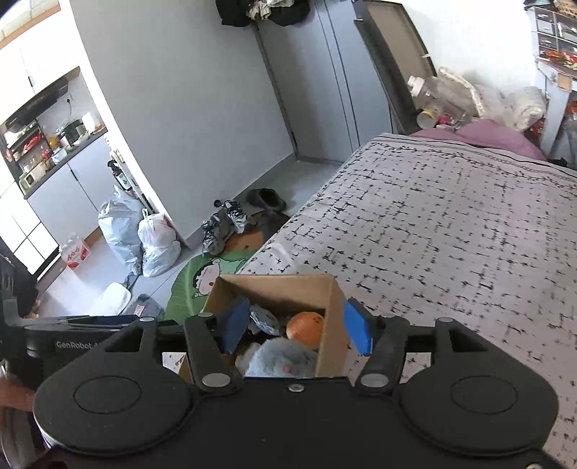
Q: In this image, is the blue plush at pixel (281, 361) over 22 inches away from the camera? Return a boolean.
A: False
Q: What distance is point (121, 142) from the camera at in inches?
A: 40.1 inches
Q: How far is the blue plush at pixel (281, 361) away from the box at pixel (332, 325) in inches?
A: 2.4 inches
Q: Is point (138, 134) or is the box at pixel (332, 325) the farther one from the camera?
A: Point (138, 134)
